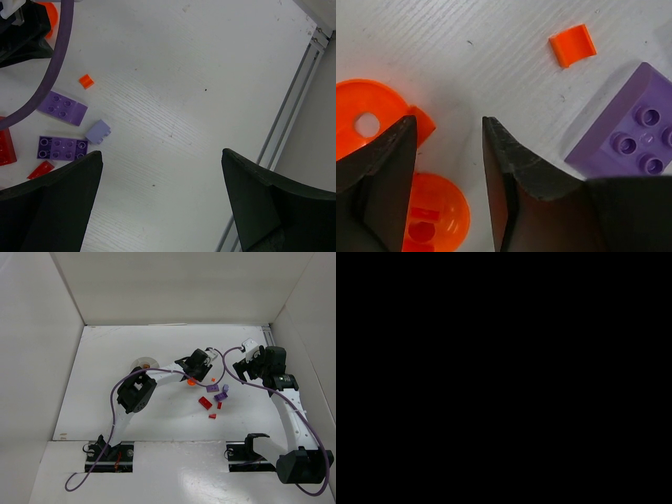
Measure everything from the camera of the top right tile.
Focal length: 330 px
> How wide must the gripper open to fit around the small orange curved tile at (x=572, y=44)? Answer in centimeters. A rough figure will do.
2
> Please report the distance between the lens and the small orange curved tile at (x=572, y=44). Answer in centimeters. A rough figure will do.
16
